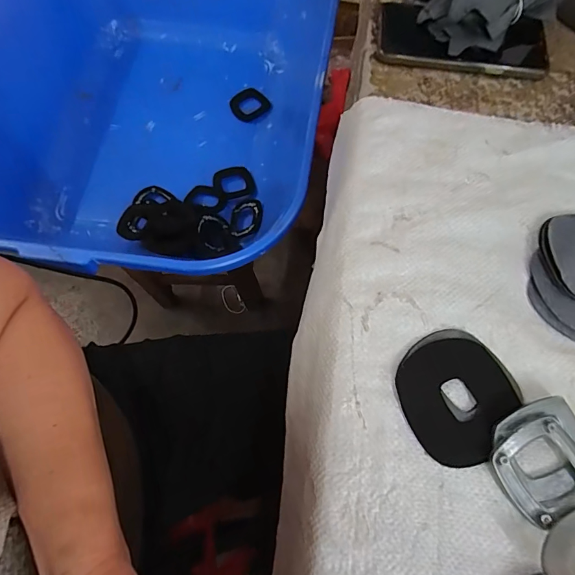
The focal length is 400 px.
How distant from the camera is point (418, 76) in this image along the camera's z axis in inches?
15.38

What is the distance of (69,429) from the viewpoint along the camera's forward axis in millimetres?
221

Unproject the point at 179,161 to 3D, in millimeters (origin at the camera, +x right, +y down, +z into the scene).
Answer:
(-189, -220, 692)

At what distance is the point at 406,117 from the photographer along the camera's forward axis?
0.368 m

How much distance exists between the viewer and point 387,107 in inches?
14.55

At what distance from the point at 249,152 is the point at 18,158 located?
367mm

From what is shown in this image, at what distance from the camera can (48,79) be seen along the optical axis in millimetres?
674

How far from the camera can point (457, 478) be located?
265 millimetres

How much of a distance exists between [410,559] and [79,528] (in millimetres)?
192

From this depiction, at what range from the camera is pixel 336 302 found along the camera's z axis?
0.311 m

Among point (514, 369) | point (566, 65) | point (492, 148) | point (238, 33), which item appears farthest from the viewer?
point (238, 33)

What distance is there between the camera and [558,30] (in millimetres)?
420

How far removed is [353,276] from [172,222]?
361mm

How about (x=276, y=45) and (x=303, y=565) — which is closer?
(x=303, y=565)

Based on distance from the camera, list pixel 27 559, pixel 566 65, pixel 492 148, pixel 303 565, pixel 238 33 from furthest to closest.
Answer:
pixel 238 33
pixel 566 65
pixel 492 148
pixel 303 565
pixel 27 559

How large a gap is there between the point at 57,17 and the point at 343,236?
708 mm

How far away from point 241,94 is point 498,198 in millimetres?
512

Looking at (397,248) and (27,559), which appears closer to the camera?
(27,559)

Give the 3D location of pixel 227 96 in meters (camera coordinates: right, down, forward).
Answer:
(-0.108, -0.343, 0.711)

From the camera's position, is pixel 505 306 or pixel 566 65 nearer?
pixel 505 306

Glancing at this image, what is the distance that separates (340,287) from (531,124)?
24.4 cm

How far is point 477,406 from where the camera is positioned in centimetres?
27.9

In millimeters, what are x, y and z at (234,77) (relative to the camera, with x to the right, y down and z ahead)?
(-97, -386, 730)
